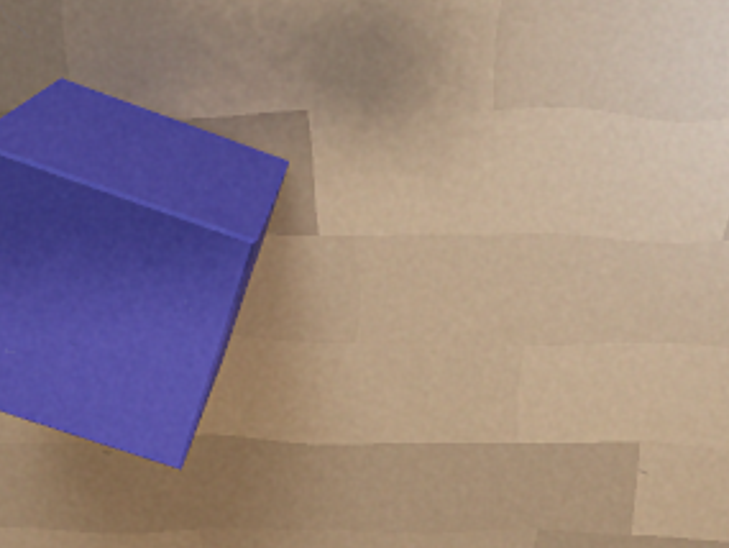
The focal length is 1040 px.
Prompt: Distance from camera to the block seen at <101, 270>: does it exceed 31 cm? Yes or no?
Response: no

Prompt: Which of the two, the spot at pixel <446, 503> or the spot at pixel <90, 318>, is further from the camera?
Response: the spot at pixel <446, 503>

Prompt: Find the distance between the spot at pixel <78, 372> and the camera. A rough figure will do.
Response: about 20 cm

Prompt: In this picture, how far from the camera is the spot at pixel <681, 467>? A rough figure will do.
Response: about 27 cm

Prompt: Compute the depth of the spot at pixel <93, 244> in camera coordinates. A rough figure will do.
Response: about 19 cm

Prompt: What's the distance to the spot at pixel <95, 72> from the camera position? A rough figure will do.
Response: about 24 cm

Prompt: Depth of the spot at pixel <633, 272> from the viewer? A rough figure will do.
Response: about 25 cm

